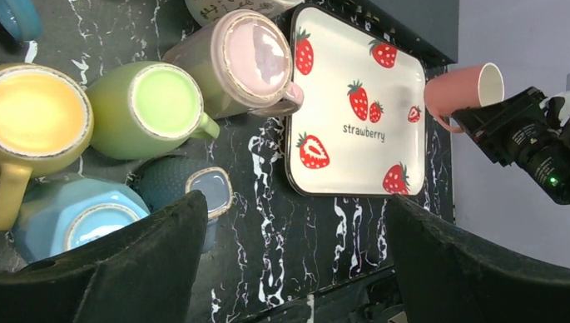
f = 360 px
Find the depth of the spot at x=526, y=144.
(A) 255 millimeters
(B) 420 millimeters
B
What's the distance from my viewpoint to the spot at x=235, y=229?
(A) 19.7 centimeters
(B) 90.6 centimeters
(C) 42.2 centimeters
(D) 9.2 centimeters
C
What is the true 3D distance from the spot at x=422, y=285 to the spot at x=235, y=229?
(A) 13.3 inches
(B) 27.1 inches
A
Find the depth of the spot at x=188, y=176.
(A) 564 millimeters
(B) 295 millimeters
B
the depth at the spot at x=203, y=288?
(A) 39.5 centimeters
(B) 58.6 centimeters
A
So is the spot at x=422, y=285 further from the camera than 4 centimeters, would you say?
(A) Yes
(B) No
A
